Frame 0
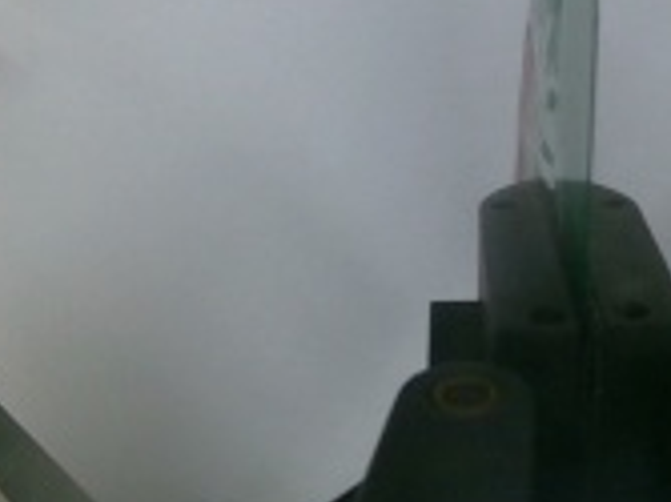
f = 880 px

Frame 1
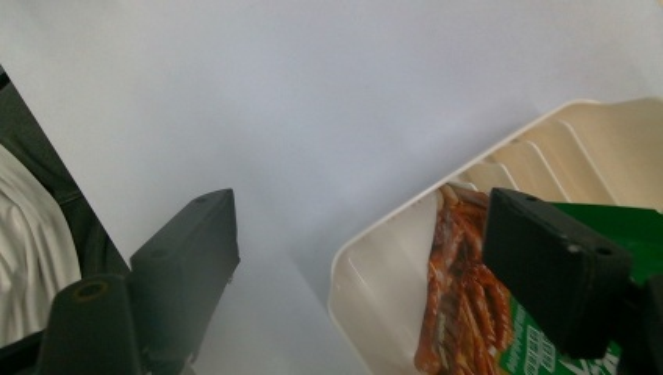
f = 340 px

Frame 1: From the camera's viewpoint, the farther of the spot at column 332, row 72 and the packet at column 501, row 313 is the spot at column 332, row 72.
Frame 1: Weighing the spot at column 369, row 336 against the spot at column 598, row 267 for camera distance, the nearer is the spot at column 598, row 267.
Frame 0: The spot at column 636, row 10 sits 345 mm from the camera.
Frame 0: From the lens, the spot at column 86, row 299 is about 417 mm away.
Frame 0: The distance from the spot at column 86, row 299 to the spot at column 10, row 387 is 56 mm.
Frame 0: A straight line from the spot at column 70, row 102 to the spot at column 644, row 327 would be 372 mm long.
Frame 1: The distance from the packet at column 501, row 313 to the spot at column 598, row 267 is 156 mm.
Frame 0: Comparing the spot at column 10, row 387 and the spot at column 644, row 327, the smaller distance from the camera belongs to the spot at column 644, row 327.
